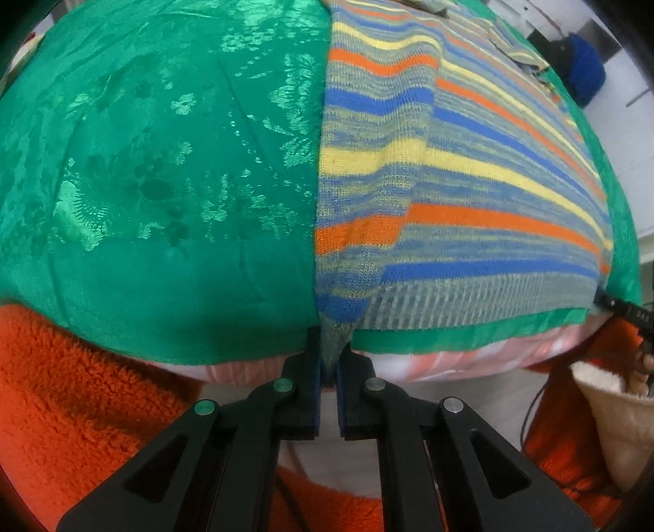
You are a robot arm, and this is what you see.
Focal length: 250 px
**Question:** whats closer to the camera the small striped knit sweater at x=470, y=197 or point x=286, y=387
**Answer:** point x=286, y=387

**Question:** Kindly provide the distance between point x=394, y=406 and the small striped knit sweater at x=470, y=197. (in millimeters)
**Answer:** approximately 93 mm

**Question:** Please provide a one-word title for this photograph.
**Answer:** Textiles

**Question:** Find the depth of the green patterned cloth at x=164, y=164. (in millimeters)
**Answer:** approximately 81 mm

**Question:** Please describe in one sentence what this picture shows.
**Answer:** A black gripper pinches the edge of a striped knit fabric that lies on a shiny green patterned cloth, with fuzzy orange material visible on both sides below.

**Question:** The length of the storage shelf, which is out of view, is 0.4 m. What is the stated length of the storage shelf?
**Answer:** The stated length of the storage shelf is 0.4 m.

